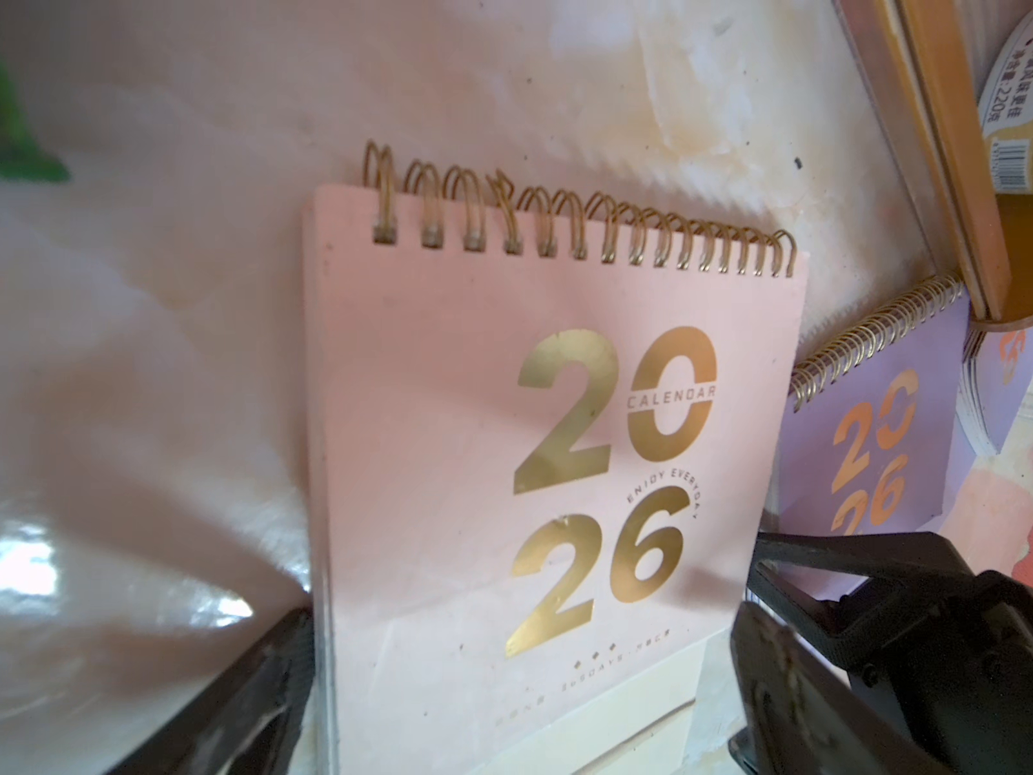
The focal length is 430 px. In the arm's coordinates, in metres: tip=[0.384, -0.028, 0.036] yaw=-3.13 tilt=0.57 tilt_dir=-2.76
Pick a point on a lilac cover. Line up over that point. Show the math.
Lilac cover: pixel (927, 351)
Where the gripper would land: (490, 586)
Offset right in the picture ≈ 0.229 m
Offset up in the picture ≈ 0.030 m
Picture right, in the arm's axes = (cos(yaw), sin(yaw)) = (cos(-3.13), sin(-3.13)) = (-1.000, -0.012)
Picture up, in the arm's axes = (-sin(yaw), cos(yaw)) = (0.012, -1.000)
Move = offset right * picture right + offset up * picture up = 0.229 * (-1.000, -0.012) + 0.030 * (0.012, -1.000) = (-0.229, -0.033) m
New position = tip + move = (0.384, -0.028) + (-0.229, -0.033) = (0.155, -0.061) m
Distance to move = sqrt((-0.229)^2 + (-0.033)^2) = 0.231 m
Lined up before the move (within 0.02 m)? 0.231 >= 0.02, so no
